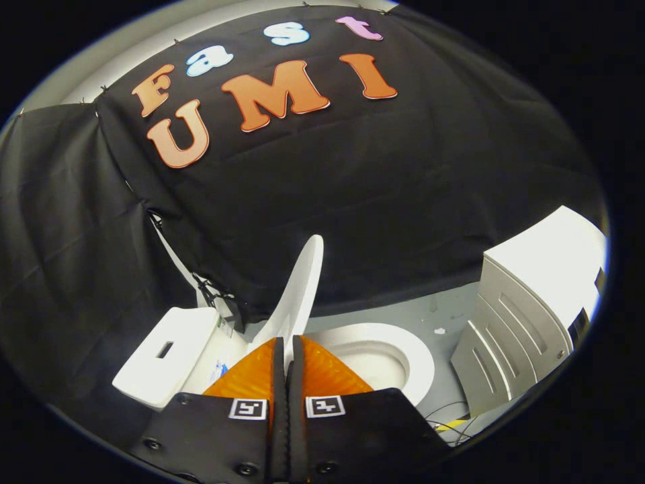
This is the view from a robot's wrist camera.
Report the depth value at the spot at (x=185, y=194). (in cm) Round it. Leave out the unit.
98
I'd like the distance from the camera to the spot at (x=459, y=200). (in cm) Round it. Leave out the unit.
95
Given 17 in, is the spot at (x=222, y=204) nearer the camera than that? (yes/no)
No
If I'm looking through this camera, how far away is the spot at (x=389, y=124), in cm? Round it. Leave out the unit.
79
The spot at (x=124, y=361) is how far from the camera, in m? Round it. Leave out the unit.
0.49
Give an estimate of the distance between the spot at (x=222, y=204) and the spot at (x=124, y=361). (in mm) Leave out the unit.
999
